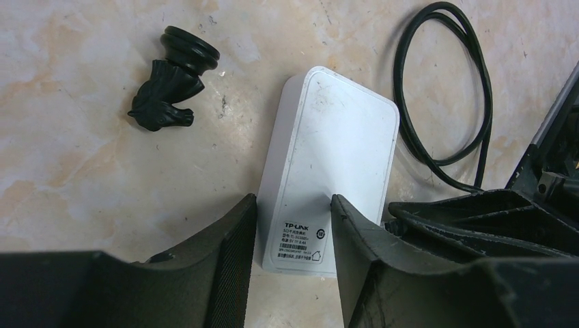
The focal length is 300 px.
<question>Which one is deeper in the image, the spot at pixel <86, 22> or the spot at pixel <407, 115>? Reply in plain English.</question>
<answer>The spot at pixel <407, 115> lies farther out.</answer>
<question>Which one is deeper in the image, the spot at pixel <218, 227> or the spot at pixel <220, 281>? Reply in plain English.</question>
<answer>The spot at pixel <218, 227> lies farther out.</answer>
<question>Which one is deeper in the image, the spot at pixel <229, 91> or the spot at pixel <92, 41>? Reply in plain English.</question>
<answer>The spot at pixel <229, 91> lies farther out.</answer>
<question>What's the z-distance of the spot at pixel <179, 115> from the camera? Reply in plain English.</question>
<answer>Somewhere near 12.4 cm.</answer>
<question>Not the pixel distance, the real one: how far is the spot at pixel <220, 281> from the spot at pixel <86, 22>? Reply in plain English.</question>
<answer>I'd say 11.3 cm.</answer>
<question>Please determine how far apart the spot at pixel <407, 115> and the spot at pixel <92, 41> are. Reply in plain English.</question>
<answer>Looks like 18.3 cm.</answer>
